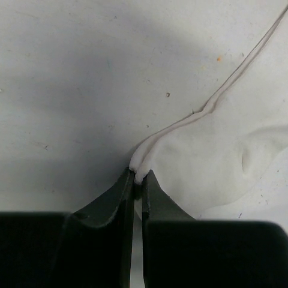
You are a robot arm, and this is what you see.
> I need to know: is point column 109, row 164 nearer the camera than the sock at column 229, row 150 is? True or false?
True.
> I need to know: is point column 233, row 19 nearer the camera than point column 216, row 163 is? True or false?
True.
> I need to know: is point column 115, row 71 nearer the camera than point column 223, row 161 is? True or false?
True.
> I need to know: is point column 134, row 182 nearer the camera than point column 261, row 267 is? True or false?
False.
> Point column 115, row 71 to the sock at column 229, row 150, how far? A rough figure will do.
4 inches.
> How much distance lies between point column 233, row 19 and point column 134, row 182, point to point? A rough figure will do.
5 inches.
